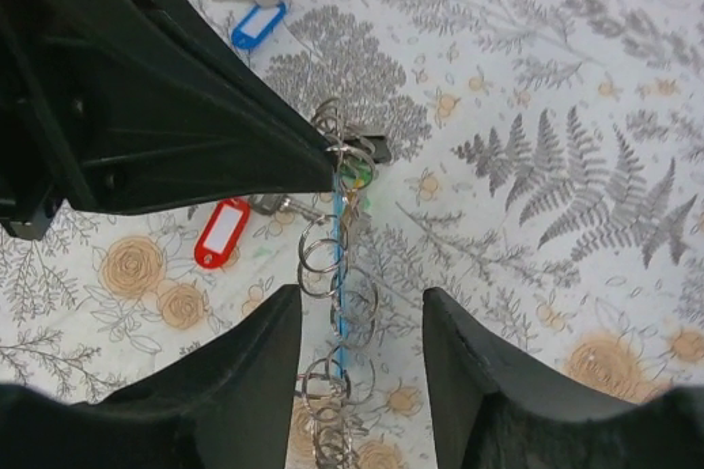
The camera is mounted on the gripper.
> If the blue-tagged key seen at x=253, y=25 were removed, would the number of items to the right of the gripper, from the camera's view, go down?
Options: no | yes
no
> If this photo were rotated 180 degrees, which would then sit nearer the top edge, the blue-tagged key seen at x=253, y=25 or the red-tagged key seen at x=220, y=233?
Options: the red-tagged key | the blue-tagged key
the red-tagged key
